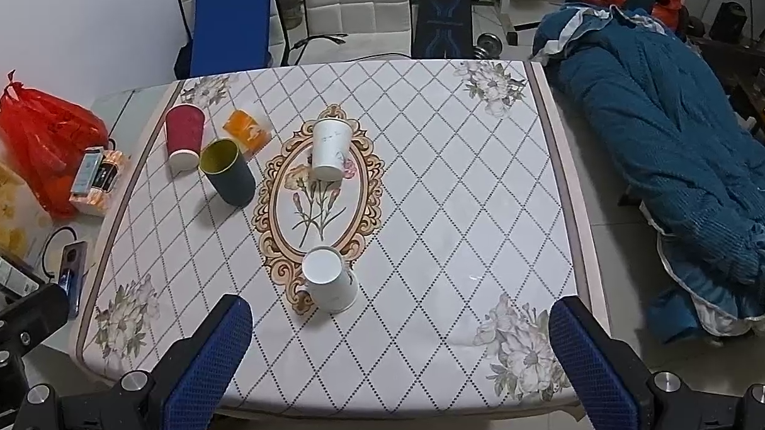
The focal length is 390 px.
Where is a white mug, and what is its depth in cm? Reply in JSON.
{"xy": [330, 279], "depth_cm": 45.7}
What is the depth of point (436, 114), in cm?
72.1
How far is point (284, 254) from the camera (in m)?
0.57
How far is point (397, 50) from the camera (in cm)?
132.2
